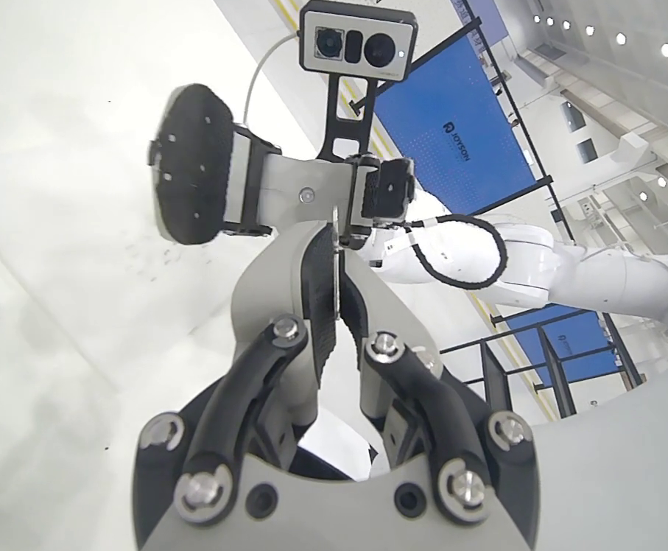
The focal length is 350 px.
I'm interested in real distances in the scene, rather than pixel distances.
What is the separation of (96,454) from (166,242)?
0.187 metres

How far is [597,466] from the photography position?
365 mm

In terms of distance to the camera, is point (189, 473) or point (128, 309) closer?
point (189, 473)

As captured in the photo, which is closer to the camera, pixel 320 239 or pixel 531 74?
pixel 320 239

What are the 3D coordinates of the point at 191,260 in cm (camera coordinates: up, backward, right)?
(1.6, -36.9, -14.8)

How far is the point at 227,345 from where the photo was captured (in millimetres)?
376

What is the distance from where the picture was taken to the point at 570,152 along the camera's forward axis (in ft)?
17.357

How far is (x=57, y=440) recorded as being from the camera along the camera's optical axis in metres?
0.236

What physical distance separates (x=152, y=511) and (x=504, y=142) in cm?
330.6

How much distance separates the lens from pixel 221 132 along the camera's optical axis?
0.135m

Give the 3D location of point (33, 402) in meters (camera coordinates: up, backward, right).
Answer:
(-0.084, -0.231, -0.198)

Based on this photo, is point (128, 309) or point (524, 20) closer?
point (128, 309)

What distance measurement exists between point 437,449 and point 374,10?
213mm

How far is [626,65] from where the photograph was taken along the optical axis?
482.6cm

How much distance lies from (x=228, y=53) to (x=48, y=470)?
23.01 inches

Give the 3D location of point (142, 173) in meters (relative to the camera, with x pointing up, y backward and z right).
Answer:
(0.103, -0.353, -0.194)

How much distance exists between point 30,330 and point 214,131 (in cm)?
21.8

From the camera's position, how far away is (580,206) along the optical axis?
17.387ft

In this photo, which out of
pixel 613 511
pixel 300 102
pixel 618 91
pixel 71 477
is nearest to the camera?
pixel 71 477

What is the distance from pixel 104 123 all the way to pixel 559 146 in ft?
21.721

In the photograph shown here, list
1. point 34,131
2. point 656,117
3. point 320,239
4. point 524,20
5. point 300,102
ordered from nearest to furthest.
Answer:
point 320,239
point 34,131
point 300,102
point 656,117
point 524,20

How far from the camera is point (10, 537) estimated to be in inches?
7.88

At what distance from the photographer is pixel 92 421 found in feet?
0.840
